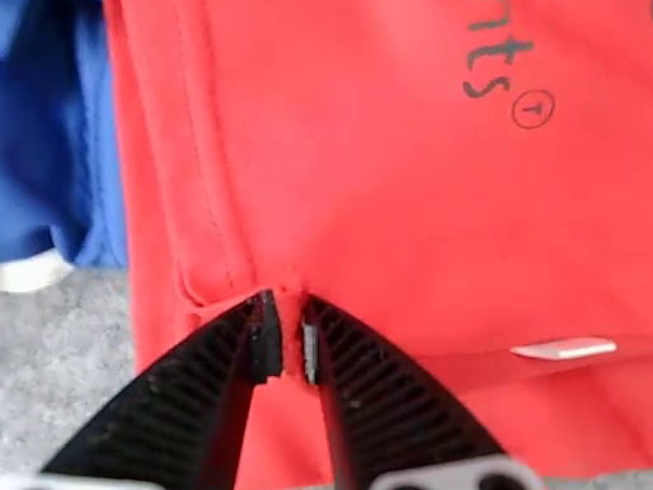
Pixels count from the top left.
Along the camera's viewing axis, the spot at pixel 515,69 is 155 mm out.
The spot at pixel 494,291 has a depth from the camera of 166 mm.
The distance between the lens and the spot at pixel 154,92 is 144 mm.
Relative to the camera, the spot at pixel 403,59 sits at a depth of 153 mm.
